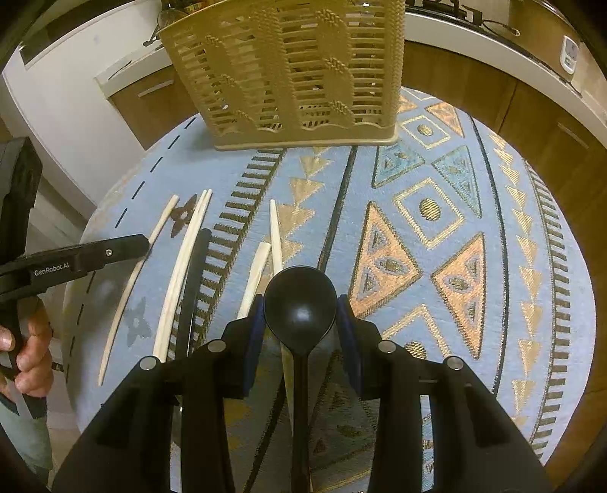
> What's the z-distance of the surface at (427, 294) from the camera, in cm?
Its depth is about 12.5 cm.
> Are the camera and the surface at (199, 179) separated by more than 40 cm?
no
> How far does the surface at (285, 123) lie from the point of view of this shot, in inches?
Maybe 7.1 in.
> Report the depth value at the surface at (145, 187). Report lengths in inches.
It's roughly 8.7 in from the lens.
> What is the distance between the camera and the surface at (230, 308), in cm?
Roughly 14.1 cm.
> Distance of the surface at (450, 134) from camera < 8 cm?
no
